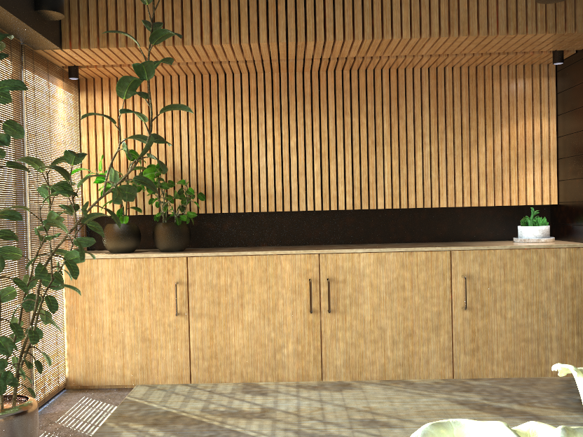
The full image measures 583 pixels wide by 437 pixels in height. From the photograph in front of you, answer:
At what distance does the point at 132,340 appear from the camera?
5801mm

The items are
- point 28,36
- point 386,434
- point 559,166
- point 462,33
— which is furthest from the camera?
point 559,166

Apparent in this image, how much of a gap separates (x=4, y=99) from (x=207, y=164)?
8.63 ft

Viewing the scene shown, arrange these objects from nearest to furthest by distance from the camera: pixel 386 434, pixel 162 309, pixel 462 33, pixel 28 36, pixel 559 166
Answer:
pixel 386 434 → pixel 28 36 → pixel 462 33 → pixel 162 309 → pixel 559 166

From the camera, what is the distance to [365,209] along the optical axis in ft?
21.0

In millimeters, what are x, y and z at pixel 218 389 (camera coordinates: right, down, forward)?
(-294, 687, 2476)

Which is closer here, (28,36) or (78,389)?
(28,36)

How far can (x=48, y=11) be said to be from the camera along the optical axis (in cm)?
474

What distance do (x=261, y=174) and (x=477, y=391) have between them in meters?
4.28

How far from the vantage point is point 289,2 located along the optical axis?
206 inches

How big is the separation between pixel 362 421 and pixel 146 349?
4.09 m

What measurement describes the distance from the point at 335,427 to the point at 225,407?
17.3 inches

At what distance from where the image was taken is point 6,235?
371 cm

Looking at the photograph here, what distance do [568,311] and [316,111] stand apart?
3078 millimetres

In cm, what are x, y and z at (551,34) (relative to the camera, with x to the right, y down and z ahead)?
(217, -154, 528)

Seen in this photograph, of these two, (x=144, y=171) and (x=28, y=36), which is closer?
(x=28, y=36)

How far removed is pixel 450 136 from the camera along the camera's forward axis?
639 centimetres

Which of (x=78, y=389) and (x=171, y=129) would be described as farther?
(x=171, y=129)

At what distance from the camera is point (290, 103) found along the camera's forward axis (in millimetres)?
6385

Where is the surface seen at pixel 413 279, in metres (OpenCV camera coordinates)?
(1.13, 0.56, 5.80)

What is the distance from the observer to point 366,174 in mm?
6395

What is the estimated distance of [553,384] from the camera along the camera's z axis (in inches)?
96.9

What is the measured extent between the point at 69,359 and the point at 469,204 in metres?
4.23
